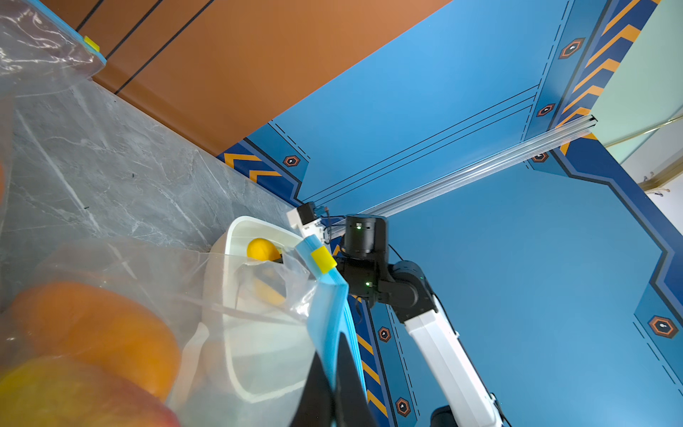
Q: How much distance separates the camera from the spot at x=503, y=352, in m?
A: about 0.686m
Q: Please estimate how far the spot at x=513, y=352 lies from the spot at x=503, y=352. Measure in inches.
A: about 1.0in
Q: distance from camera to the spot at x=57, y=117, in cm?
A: about 30.8cm
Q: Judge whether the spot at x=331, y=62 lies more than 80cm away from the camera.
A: no
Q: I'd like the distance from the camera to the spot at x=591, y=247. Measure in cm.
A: about 67.1cm
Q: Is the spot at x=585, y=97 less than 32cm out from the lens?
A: no
